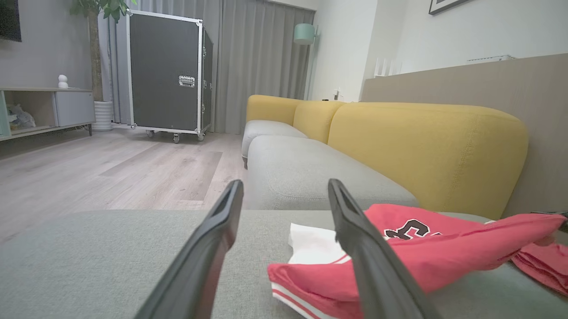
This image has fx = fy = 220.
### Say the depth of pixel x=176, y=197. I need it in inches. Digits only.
48.9

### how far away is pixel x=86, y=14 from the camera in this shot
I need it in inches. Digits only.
91.5

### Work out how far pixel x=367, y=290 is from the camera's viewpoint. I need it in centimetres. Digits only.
6.4

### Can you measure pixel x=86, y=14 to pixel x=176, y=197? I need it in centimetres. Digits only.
277.8

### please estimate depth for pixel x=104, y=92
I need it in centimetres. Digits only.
286.9

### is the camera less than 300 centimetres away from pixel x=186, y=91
yes

